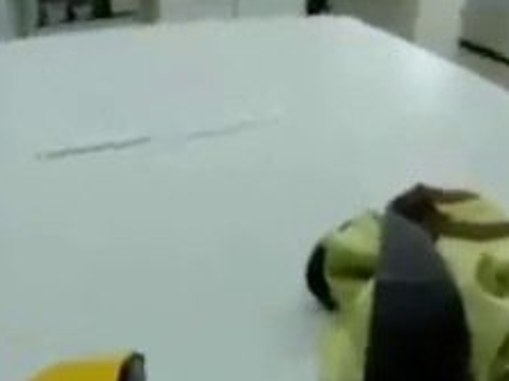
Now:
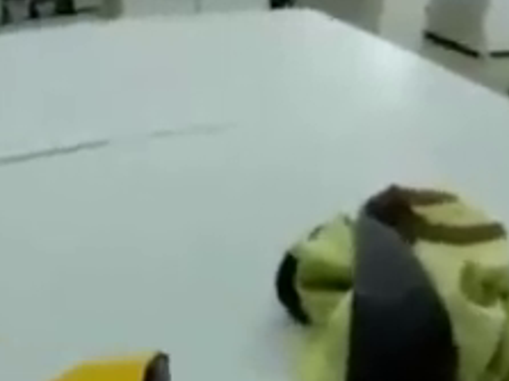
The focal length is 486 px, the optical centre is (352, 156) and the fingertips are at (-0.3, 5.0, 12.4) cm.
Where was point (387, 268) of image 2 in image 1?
[410, 261]
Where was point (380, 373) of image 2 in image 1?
[398, 356]
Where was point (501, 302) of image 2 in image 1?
out of view
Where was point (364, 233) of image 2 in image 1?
[389, 228]
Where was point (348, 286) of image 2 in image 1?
[370, 275]
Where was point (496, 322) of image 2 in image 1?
[508, 312]
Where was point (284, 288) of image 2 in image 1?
[314, 278]
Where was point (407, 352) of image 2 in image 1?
[424, 338]
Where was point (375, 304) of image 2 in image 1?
[394, 292]
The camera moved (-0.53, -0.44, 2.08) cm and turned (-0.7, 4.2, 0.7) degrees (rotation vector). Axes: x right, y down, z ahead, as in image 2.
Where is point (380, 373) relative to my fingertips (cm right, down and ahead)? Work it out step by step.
In image 1: (398, 356)
Lens distortion: too large to triangulate
Depth ≈ 19.9 cm
Right of the camera ≈ 1.2 cm
Down from the camera ≈ 9.5 cm
From the fingertips = (right, down, depth) - fingertips = (1.2, 9.5, 19.9) - (-0.3, 5.0, 12.4) = (1.5, 4.5, 7.5) cm
Between the fingers? no
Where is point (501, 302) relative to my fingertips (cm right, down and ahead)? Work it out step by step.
In image 1: out of view, so can't triangulate
Depth ≈ 26.2 cm
Right of the camera ≈ 8.6 cm
Down from the camera ≈ 8.4 cm
From the fingertips = (right, down, depth) - fingertips = (8.6, 8.4, 26.2) - (-0.3, 5.0, 12.4) = (8.9, 3.4, 13.8) cm
Between the fingers? no
